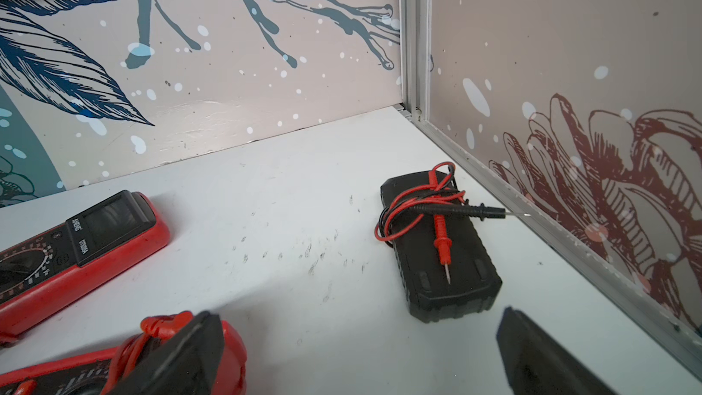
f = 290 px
In the plane normal to the approach direction, the tool must move to align with the red multimeter seen at 77,387 by 5.7 inches to the left and 3.0 inches down.
Along the gripper's pointing direction, the red multimeter seen at 77,387 lies ahead of the fingertips by 0.8 inches.
Along the camera's viewing axis, the black multimeter seen at 466,283 is 7.7 inches out.
The side-to-side move that centers the gripper on the black multimeter seen at 466,283 is 2.9 inches to the right.
